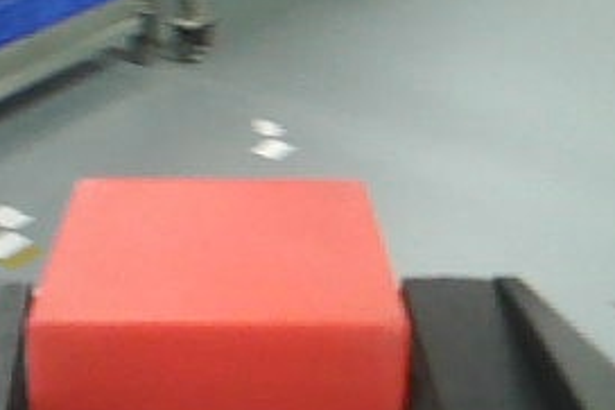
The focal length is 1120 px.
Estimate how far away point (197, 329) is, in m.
0.094
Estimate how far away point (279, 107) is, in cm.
234.5
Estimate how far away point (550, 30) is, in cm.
267.0
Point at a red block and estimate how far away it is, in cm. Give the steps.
Position in the image: (222, 338)
Endpoints: (29, 403), (402, 408)
Size in the image = √((402 − 29)² + (408 − 403)²) = 373 px
Real size ≈ 3.2 cm
Distance = focal length × real size / size in the image = 1120 × 3.2 / 373 = 9.6 cm
